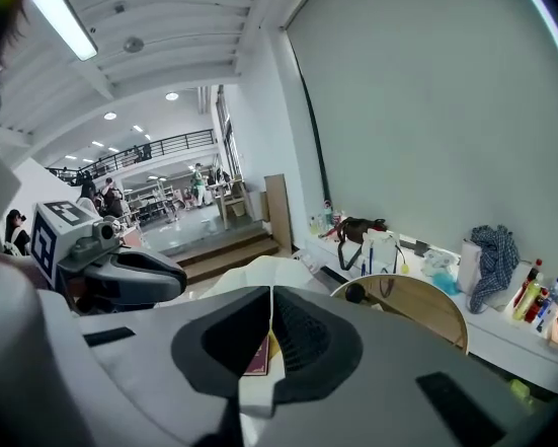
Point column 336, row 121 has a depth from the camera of 40.2 inches.
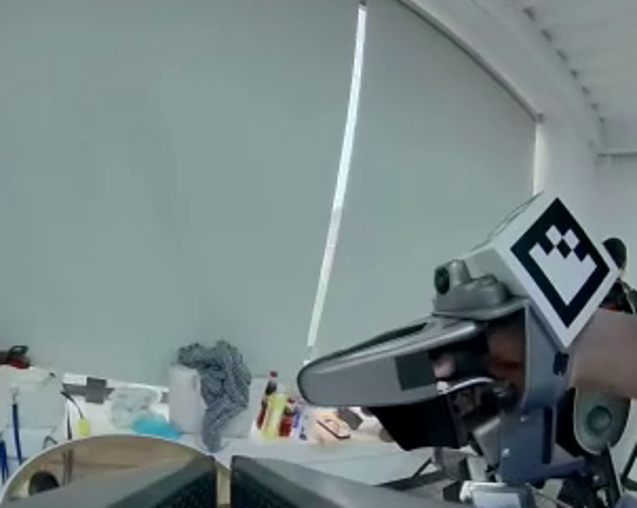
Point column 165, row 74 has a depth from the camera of 38.5 inches.
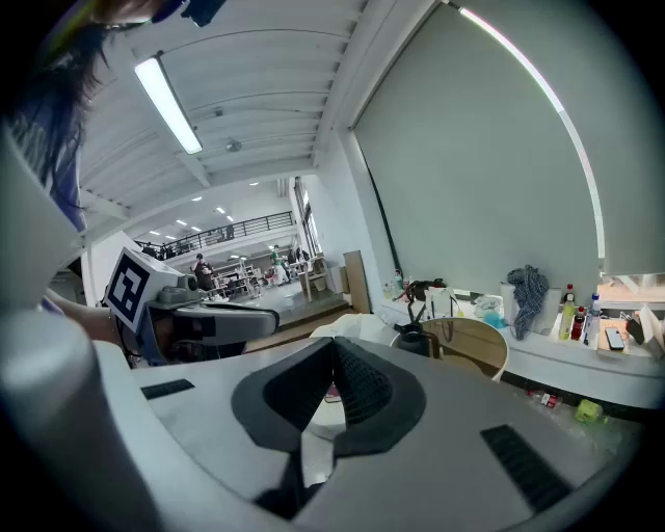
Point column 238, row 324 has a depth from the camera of 5.4 inches.
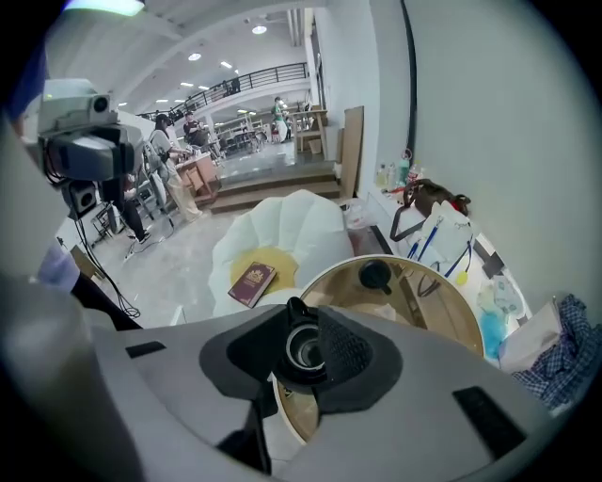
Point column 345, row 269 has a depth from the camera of 19.3 inches.
